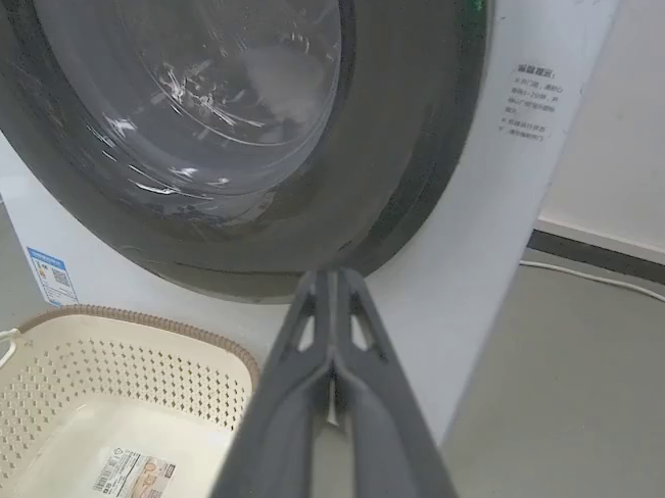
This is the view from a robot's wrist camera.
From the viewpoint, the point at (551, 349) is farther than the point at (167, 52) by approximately 33.6 cm.
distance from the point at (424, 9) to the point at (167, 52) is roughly 27.9 cm
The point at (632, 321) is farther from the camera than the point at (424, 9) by 57.7 cm.
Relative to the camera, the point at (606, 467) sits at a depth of 64.2 cm.
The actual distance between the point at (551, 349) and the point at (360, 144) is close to 60.3 cm.
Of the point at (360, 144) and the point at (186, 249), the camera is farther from the point at (186, 249).
